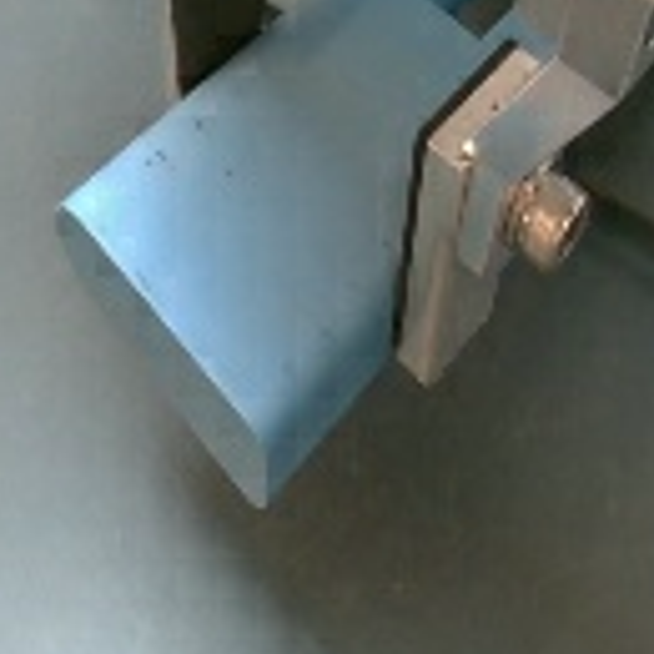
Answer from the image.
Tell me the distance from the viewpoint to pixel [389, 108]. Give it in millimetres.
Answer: about 148 millimeters
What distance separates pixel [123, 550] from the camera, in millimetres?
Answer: about 165 millimeters
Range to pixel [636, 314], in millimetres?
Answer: about 203 millimeters
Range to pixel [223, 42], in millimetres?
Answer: about 155 millimeters
